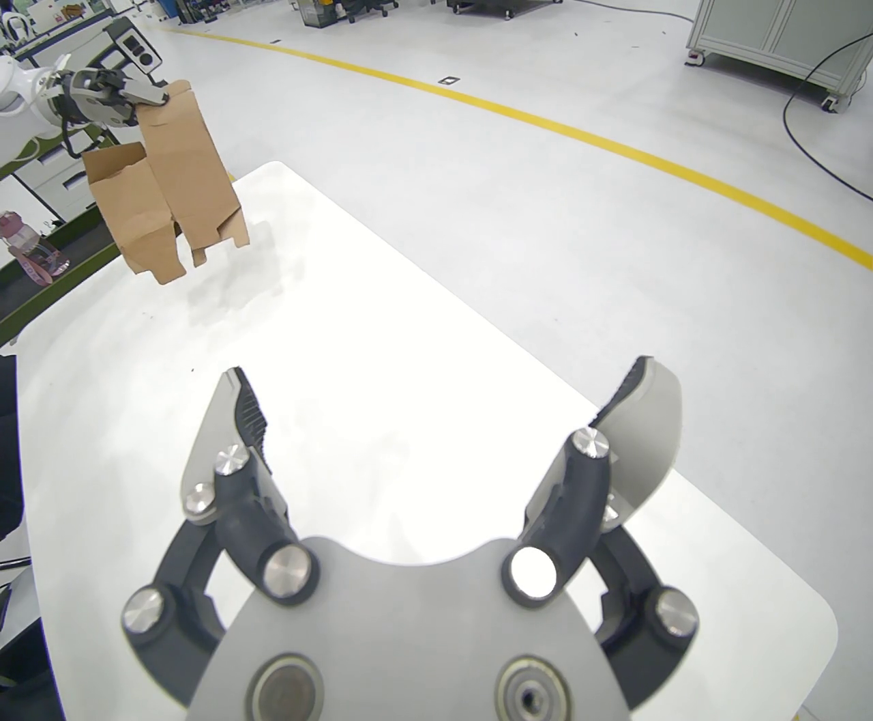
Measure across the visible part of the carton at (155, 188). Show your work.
Physical size ≈ 15.3 cm
Edges: (101, 213), (220, 160)
Size in pixels = √((220 - 101)² + (213 - 160)²) = 130 px
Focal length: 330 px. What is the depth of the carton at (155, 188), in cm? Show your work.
Distance = focal length · physical size / size in pixels = 330 · 15.3 / 130 = 38.8 cm
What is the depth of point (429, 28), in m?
2.695
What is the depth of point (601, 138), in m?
1.617
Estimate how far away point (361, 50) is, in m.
2.487
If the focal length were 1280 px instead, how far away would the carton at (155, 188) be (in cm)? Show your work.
Distance = focal length · physical size / size in pixels = 1280 · 15.3 / 130 = 150.6 cm
